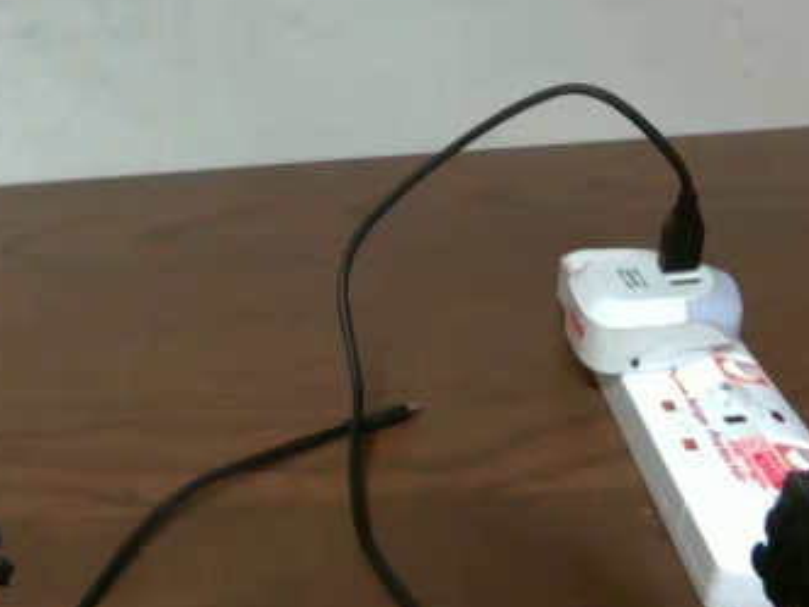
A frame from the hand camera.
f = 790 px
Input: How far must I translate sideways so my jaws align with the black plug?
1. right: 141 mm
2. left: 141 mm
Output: 1. right: 141 mm
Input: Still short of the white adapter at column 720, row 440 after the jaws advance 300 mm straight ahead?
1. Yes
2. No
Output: 2. No
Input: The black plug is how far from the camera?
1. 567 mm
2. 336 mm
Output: 2. 336 mm
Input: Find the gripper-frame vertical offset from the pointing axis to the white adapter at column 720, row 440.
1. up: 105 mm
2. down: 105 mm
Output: 2. down: 105 mm
